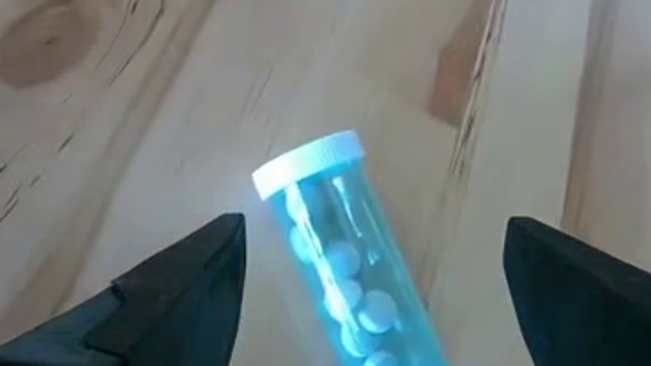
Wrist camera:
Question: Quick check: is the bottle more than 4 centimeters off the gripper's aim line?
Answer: No

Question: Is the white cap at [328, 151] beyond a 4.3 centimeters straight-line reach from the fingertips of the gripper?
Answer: No

